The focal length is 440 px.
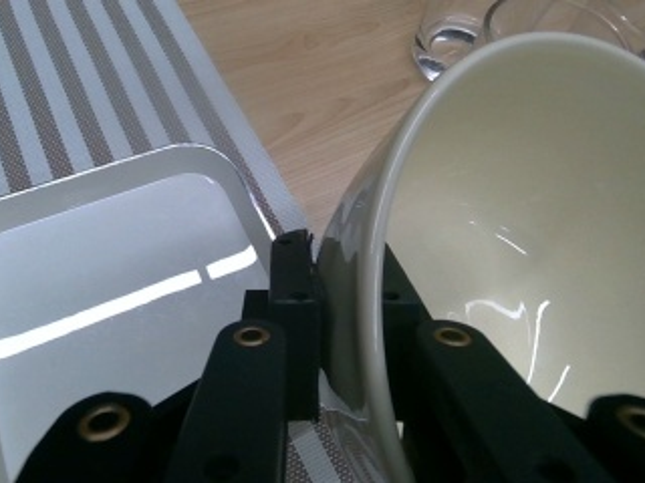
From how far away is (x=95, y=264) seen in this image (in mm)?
212

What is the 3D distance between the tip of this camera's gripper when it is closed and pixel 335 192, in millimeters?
148

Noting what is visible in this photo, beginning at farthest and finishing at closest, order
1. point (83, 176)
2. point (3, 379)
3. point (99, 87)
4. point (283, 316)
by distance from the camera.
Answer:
point (99, 87), point (83, 176), point (3, 379), point (283, 316)

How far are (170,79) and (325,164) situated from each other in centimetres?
11.5

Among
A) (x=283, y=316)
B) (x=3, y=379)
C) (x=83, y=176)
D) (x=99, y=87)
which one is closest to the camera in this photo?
(x=283, y=316)

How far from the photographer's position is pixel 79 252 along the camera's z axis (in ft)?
0.70

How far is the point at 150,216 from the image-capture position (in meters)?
0.23

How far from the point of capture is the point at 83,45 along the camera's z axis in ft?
0.90

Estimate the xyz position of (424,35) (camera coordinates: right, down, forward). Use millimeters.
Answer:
(68, -140, 304)

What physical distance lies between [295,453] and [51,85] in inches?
9.98

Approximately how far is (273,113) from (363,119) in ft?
0.19

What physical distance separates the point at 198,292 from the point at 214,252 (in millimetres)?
24

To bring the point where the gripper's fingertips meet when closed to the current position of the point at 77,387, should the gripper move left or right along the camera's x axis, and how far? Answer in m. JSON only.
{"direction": "left", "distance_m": 0.109}

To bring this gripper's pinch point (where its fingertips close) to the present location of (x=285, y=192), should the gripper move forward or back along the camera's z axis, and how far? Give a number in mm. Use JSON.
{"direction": "forward", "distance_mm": 137}

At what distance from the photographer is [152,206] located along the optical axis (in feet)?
0.76

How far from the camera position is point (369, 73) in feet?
1.00

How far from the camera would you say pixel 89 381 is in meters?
0.19

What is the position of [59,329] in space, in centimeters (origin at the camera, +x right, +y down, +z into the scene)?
(-12.4, 4.1, 19.5)

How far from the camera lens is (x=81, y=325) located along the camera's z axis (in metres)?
0.20

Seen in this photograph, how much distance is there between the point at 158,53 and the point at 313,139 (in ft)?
0.40

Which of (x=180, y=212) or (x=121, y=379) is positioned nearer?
(x=121, y=379)

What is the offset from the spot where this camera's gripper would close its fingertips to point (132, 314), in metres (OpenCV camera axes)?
(-0.092, 0.028, 0.091)

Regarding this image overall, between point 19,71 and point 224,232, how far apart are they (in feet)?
0.56

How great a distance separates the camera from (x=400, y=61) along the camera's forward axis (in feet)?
1.04

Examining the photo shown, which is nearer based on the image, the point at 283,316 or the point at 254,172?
the point at 283,316

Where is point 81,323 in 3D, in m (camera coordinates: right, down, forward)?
(-0.115, 0.039, 0.198)

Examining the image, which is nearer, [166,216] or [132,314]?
[132,314]
